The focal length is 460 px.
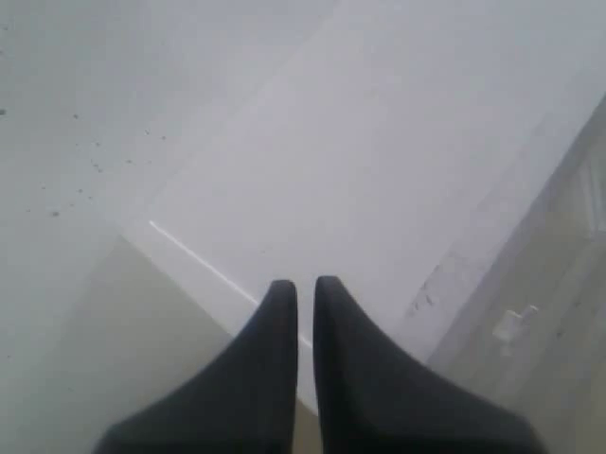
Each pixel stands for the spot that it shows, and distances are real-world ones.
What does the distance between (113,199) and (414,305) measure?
0.244 m

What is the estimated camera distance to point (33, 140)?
1.001ft

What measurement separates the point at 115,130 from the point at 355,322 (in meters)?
0.292

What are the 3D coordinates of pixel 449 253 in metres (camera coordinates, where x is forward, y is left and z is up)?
(0.213, -0.067, -0.022)

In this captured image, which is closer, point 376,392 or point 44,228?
point 376,392

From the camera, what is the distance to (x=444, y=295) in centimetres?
20.0

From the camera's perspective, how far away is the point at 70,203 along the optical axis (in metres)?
0.332

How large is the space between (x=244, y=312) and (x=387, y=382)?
0.194 m

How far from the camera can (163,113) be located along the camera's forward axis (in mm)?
355

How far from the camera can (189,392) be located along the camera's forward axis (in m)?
0.068

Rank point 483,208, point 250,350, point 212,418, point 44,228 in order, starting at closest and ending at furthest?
1. point 212,418
2. point 250,350
3. point 483,208
4. point 44,228

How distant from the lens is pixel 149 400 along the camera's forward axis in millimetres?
415

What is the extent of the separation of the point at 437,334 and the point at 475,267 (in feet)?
0.113

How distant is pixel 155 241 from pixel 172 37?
151 mm

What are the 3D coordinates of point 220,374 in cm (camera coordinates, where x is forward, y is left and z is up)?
(7.4, 1.3, -2.7)

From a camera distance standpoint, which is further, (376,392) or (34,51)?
(34,51)

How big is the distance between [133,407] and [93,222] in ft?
0.570

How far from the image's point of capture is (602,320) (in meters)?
0.351

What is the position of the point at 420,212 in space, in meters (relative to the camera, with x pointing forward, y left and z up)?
(0.241, -0.062, -0.003)

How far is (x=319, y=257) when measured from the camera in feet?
0.844

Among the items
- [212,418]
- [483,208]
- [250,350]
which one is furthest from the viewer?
[483,208]

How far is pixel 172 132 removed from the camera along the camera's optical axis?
0.365 m
